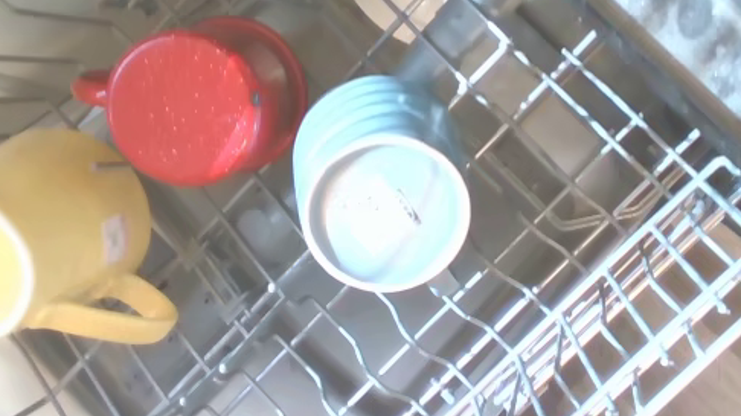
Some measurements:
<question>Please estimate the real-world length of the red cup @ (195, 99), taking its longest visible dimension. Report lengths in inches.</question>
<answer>4.4 inches</answer>
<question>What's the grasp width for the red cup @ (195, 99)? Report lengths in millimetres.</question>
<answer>77 millimetres</answer>
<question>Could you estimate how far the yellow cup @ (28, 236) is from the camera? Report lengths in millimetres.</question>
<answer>443 millimetres</answer>
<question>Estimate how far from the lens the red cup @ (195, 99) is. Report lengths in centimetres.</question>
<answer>45.1 centimetres</answer>
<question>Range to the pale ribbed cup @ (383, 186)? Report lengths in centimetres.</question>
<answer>40.2 centimetres</answer>
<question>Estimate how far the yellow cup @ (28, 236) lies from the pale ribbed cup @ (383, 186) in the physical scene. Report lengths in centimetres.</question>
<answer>17.9 centimetres</answer>
